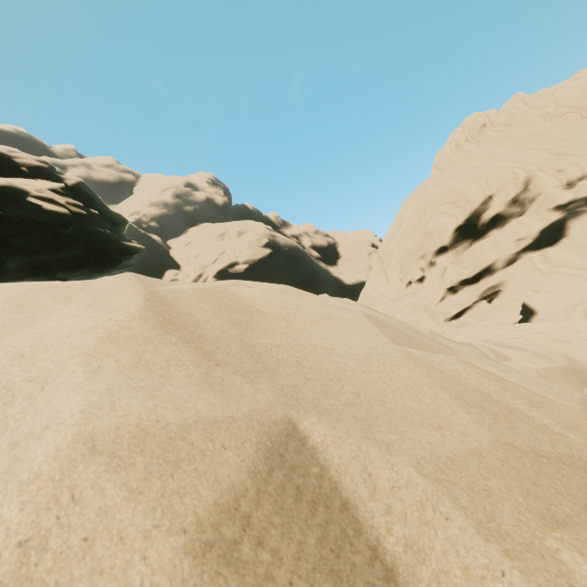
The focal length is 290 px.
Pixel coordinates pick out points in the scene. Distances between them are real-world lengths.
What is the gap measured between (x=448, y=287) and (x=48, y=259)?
1233 inches

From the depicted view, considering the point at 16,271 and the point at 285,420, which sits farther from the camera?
the point at 16,271

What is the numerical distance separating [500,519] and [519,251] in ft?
113

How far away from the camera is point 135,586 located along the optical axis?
1.03 feet

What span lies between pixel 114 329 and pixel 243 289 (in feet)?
2.89

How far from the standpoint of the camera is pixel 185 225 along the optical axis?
7481cm

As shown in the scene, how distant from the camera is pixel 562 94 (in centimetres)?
3372

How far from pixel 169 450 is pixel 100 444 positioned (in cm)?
10

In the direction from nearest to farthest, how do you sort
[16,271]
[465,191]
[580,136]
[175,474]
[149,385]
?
[175,474] → [149,385] → [16,271] → [465,191] → [580,136]

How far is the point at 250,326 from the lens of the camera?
1116 millimetres

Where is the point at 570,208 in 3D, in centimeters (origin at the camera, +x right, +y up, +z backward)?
(2432, 746, -2581)

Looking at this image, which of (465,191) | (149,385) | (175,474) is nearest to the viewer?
(175,474)

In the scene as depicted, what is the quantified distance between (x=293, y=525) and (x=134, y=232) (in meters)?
72.7

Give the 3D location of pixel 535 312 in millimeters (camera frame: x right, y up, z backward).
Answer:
(20586, -1602, -25000)

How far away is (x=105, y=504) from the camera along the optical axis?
1.21 ft

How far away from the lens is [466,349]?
2273mm

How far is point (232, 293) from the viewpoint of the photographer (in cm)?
158

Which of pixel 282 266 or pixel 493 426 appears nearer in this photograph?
pixel 493 426

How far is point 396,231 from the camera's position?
1428 inches

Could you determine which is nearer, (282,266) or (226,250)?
(226,250)

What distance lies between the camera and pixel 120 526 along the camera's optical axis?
354 mm

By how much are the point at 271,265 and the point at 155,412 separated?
65258 mm

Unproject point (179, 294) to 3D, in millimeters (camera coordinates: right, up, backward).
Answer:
(-495, -6, -1272)
